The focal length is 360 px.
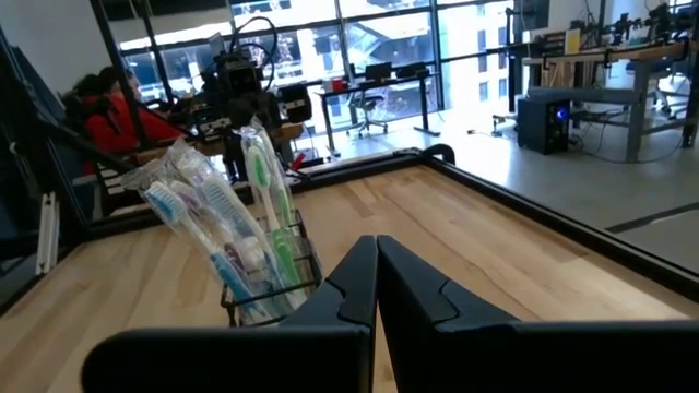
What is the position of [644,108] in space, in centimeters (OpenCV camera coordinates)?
(215.5, -61.5, 253.9)

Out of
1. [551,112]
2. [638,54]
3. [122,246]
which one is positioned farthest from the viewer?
[551,112]

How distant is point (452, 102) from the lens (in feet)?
15.788

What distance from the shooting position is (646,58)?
2.475 meters

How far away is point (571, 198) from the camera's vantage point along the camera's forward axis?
2277 mm

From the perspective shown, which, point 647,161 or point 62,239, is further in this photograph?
point 647,161

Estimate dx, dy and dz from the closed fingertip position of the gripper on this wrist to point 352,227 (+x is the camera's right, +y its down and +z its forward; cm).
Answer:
(-0.3, 3.5, 45.0)

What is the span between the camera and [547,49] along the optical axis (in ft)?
11.200

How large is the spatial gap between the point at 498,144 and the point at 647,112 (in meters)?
1.164

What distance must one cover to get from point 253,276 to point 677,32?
3577 millimetres

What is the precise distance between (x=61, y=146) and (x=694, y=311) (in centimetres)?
92.7

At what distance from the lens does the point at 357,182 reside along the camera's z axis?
748 millimetres

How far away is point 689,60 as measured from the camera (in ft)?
8.929

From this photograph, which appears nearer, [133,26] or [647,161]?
[647,161]

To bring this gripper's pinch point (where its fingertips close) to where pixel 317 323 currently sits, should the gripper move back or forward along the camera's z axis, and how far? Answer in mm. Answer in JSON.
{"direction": "back", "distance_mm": 51}

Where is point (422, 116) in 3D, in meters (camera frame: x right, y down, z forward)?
(0.960, -0.995, 4.558)

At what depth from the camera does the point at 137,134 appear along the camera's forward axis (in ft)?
5.489

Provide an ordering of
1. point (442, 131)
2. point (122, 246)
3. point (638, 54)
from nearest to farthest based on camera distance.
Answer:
point (122, 246) < point (638, 54) < point (442, 131)

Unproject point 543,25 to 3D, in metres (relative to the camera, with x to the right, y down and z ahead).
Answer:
(1.972, -1.690, 3.533)

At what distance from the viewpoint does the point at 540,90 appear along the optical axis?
3239 millimetres

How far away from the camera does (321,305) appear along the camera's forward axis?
0.065 m

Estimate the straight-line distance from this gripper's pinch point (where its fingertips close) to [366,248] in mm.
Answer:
17

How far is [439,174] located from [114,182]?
1553 mm

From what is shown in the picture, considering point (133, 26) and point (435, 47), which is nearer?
point (133, 26)

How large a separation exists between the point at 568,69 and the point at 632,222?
1949 millimetres

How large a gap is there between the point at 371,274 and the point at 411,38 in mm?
4954

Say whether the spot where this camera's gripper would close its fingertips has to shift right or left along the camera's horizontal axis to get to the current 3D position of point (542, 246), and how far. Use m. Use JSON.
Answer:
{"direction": "right", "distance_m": 0.224}
